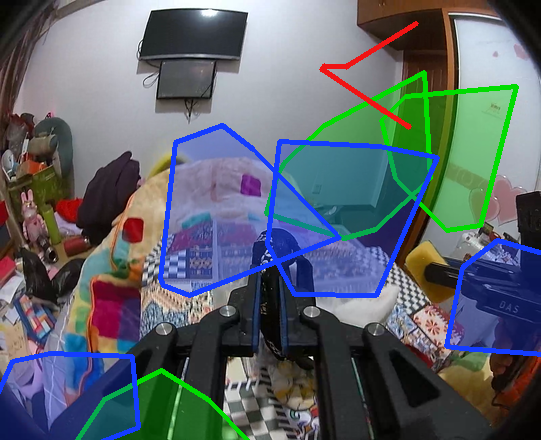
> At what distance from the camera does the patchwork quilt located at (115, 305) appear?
34.7 cm
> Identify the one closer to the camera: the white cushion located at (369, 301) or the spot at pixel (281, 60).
the white cushion located at (369, 301)
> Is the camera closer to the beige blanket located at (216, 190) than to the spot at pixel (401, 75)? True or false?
true
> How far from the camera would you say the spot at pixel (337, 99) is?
158.1 cm
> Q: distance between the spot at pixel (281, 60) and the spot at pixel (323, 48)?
44.5 cm
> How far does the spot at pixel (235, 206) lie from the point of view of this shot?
67.4 cm
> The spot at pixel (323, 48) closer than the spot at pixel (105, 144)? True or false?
false
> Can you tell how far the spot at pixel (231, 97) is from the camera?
132.1 cm
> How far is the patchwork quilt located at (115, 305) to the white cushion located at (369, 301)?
50.5 cm
